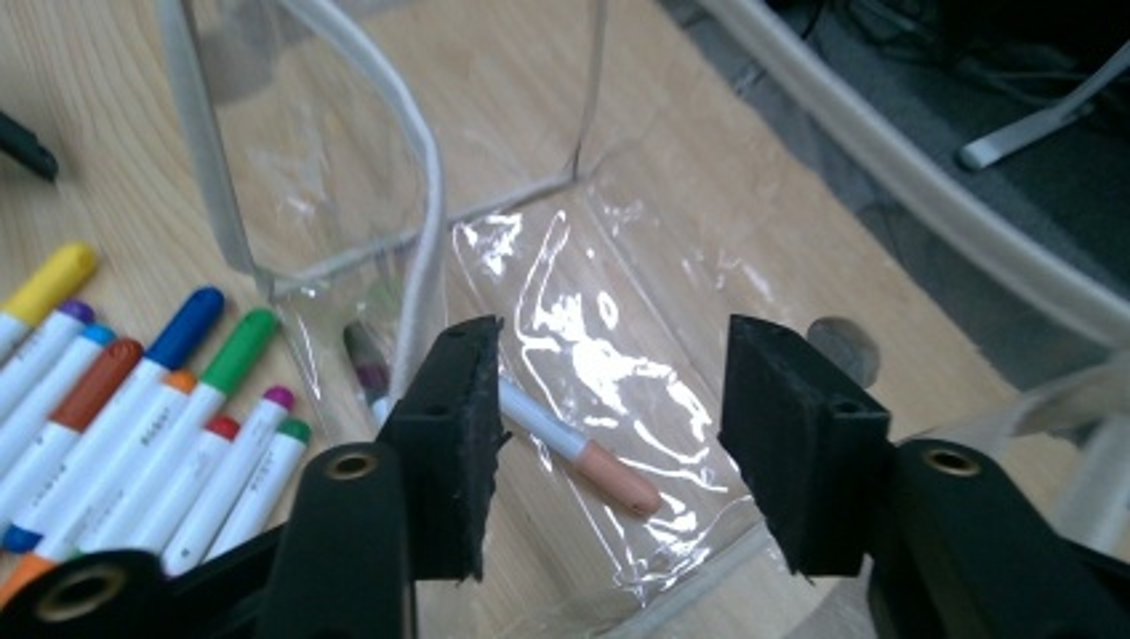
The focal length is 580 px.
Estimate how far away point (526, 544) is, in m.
0.279
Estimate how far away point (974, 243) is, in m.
0.128
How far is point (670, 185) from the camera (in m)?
0.391
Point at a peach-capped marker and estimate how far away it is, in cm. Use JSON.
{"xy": [614, 477], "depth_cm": 29.2}
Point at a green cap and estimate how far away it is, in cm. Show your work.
Position in the image: (246, 344)
Edge pixels: (214, 388), (268, 312)
Size in pixels = √((268 − 214)² + (388 − 312)²) = 93 px
Actual size ≈ 4.5 cm
Depth = focal length × actual size / size in pixels = 580 × 4.5 / 93 = 28.1 cm
